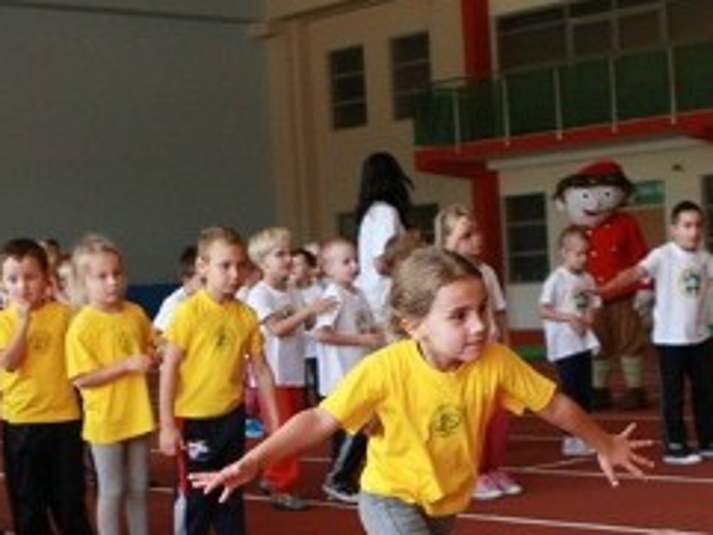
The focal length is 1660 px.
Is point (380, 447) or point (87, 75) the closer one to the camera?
point (380, 447)

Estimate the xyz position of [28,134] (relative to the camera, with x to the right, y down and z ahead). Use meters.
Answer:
(-6.38, -2.57, 32.87)

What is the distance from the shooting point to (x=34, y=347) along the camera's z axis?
8253 mm

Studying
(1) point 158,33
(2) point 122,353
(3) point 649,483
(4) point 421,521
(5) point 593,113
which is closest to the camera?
(4) point 421,521

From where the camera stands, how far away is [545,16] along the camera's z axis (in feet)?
104

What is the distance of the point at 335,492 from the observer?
1078 cm

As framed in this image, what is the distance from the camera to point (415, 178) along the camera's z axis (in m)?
34.4

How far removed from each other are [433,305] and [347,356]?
5820 millimetres

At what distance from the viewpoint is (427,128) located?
31834 mm

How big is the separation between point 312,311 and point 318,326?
1033 mm

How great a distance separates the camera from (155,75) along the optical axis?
34.9 meters

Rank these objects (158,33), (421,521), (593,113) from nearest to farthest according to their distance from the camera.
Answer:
(421,521) → (593,113) → (158,33)

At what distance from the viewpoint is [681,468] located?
10945mm

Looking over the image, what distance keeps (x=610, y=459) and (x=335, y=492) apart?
6.00 metres

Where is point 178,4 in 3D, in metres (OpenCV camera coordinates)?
(-3.66, -5.42, 35.05)

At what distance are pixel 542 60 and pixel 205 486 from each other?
27.7m

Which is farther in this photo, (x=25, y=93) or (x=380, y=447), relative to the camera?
(x=25, y=93)

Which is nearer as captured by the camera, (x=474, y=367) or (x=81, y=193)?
(x=474, y=367)

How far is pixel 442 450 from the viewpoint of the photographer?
4964 mm

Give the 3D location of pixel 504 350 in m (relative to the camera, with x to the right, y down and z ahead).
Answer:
(0.47, 0.26, 5.25)

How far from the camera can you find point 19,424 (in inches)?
326

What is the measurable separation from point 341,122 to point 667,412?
24.9 m

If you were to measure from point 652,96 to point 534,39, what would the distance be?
4.28m
